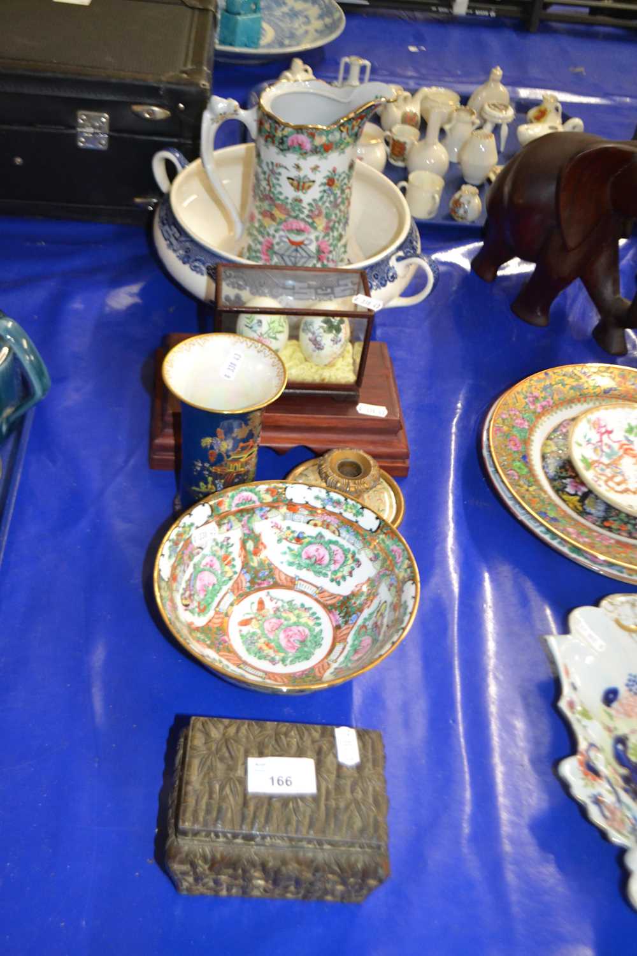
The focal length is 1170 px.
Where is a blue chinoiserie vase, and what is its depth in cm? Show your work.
Pixel: (221, 407)
Opposite edges: (209, 493), (230, 334)
Apparent span = sqrt((230 - 209)^2 + (493 - 334)^2) = 160 px
True span: about 15.0 cm
Depth = focal length * true span / apparent span = 1170 * 15.0 / 160 = 109.7 cm
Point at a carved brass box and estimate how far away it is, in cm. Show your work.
Pixel: (277, 824)
Opposite edges: (170, 801), (386, 830)
Apparent span = sqrt((386 - 170)^2 + (830 - 801)^2) = 218 px
True span: about 17.0 cm
Depth = focal length * true span / apparent span = 1170 * 17.0 / 218 = 91.2 cm
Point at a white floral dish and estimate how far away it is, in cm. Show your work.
Pixel: (286, 585)
Opposite edges: (156, 572), (417, 600)
Apparent span = sqrt((417 - 156)^2 + (600 - 572)^2) = 262 px
True span: about 24.1 cm
Depth = focal length * true span / apparent span = 1170 * 24.1 / 262 = 107.6 cm
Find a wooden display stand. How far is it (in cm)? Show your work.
Pixel: (304, 417)
Opposite edges: (153, 417), (401, 419)
Apparent span = sqrt((401 - 153)^2 + (419 - 417)^2) = 248 px
True span: about 26.2 cm
Depth = focal length * true span / apparent span = 1170 * 26.2 / 248 = 123.6 cm
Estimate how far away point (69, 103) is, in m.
1.390
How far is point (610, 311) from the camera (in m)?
1.429
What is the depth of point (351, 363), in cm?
124.5
